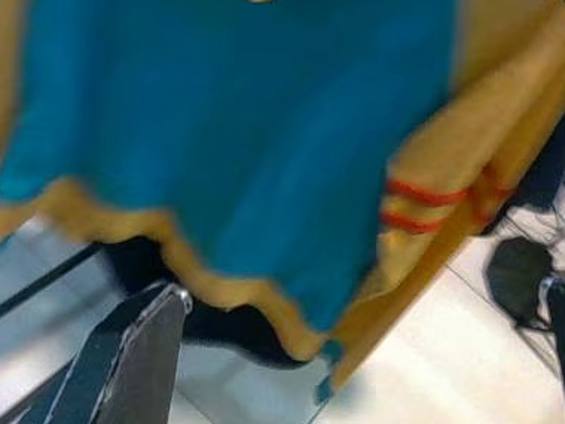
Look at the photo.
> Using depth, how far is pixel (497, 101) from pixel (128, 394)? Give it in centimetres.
About 40.5 cm.
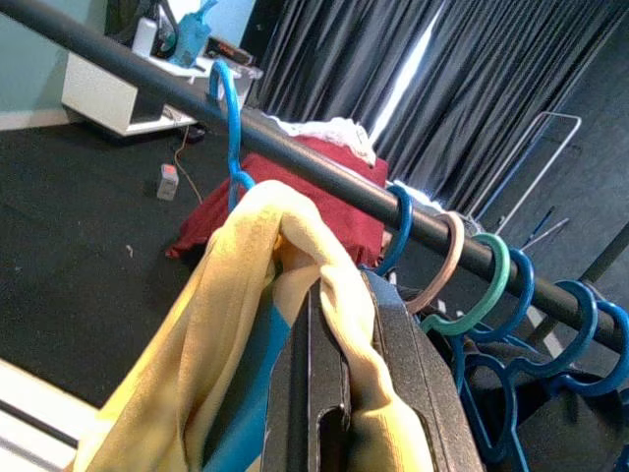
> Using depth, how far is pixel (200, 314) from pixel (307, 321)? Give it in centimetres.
About 4.1 cm.
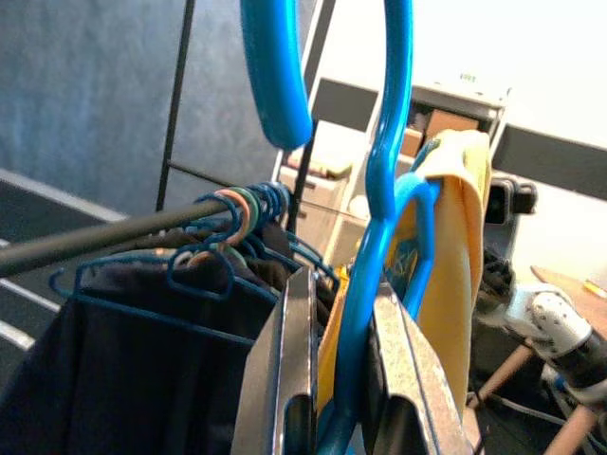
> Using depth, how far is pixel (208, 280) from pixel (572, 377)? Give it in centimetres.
About 40.4 cm.
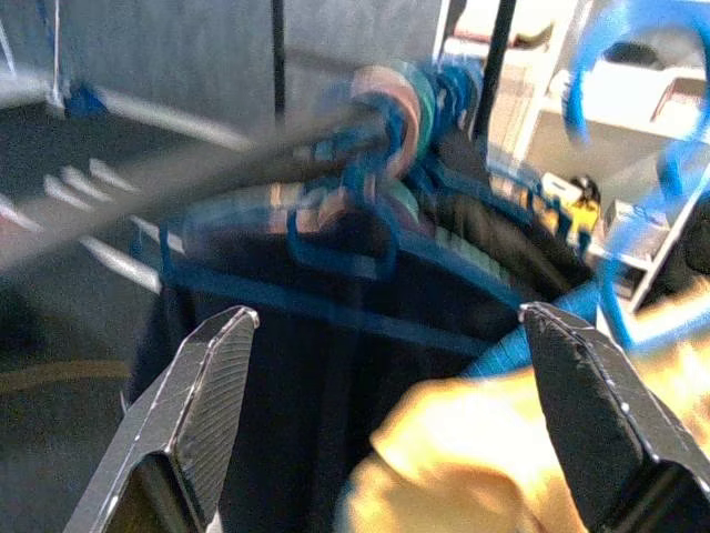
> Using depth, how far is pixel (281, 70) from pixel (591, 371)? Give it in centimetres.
About 68.5 cm.
